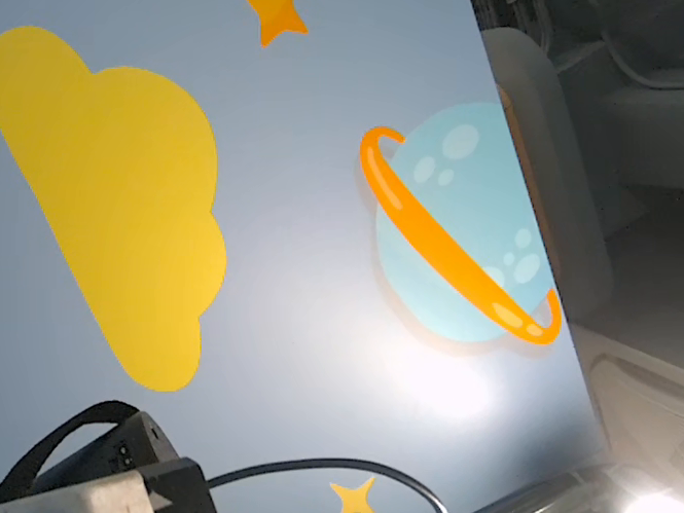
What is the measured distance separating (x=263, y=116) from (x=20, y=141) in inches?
9.13

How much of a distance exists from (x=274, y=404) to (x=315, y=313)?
10.3cm

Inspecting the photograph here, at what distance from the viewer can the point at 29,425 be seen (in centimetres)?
65.6

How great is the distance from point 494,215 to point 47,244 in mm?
458

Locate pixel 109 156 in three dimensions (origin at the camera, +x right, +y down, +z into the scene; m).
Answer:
(-0.217, -0.088, 0.636)

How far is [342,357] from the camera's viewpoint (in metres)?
0.778

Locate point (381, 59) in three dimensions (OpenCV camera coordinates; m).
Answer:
(0.025, -0.168, 0.723)

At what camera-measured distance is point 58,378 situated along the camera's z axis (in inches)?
25.92

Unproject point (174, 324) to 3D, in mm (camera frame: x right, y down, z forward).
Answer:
(-170, 66, 696)

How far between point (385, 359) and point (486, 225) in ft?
0.531

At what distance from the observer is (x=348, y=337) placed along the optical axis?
77.6 cm

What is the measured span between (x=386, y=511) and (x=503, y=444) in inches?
5.93

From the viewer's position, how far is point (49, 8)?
23.21 inches

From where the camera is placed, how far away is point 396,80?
0.734 metres

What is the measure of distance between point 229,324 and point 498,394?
1.061 feet

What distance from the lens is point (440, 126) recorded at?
76.3cm

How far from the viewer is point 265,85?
683mm

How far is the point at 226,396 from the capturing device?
737 millimetres
